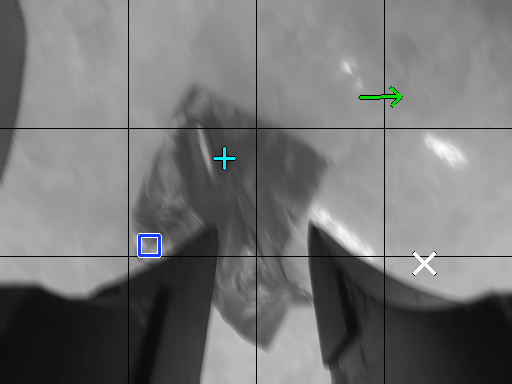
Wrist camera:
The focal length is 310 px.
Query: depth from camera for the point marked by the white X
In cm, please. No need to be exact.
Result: About 23cm
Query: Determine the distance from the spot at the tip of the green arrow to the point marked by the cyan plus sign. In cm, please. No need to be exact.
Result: About 13cm
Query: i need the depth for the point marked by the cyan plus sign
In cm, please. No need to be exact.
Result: About 21cm
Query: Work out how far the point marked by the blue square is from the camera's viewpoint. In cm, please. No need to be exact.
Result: About 22cm
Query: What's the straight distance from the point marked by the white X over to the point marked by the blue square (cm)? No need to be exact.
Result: About 20cm
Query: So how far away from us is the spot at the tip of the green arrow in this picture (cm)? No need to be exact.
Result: About 21cm
